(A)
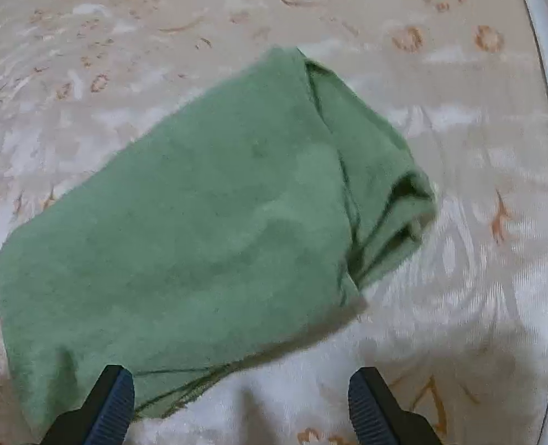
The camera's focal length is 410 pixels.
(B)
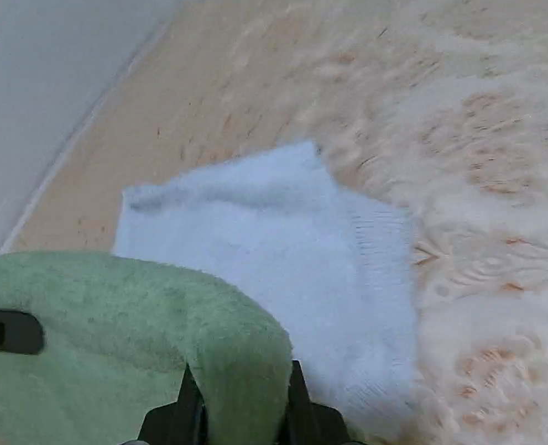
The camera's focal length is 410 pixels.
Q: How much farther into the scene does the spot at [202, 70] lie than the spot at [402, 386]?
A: Relative to the spot at [402, 386], the spot at [202, 70] is further back by 16.7 inches.
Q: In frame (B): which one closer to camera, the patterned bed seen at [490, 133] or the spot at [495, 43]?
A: Comparing the patterned bed seen at [490, 133] with the spot at [495, 43], the nearer to the camera is the patterned bed seen at [490, 133].
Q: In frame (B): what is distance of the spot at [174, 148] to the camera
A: The camera is separated from the spot at [174, 148] by 21.8 inches.
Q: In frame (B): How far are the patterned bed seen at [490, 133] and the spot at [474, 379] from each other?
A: The distance separating the patterned bed seen at [490, 133] and the spot at [474, 379] is roughly 10.3 inches.
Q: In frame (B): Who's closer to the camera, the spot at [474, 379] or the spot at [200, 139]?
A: Weighing the spot at [474, 379] against the spot at [200, 139] for camera distance, the nearer is the spot at [474, 379].
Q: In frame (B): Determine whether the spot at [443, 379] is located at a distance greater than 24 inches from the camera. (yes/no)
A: No
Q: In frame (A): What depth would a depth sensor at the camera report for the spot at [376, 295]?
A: The spot at [376, 295] has a depth from the camera of 7.4 inches.
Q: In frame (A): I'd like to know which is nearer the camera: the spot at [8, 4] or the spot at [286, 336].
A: For the spot at [8, 4] versus the spot at [286, 336], closer to the camera is the spot at [286, 336].
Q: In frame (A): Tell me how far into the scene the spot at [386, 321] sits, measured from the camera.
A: The spot at [386, 321] appears at a camera distance of 7.1 inches.
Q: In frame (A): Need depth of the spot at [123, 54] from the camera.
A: Relative to the camera, the spot at [123, 54] sits at a depth of 13.2 inches.
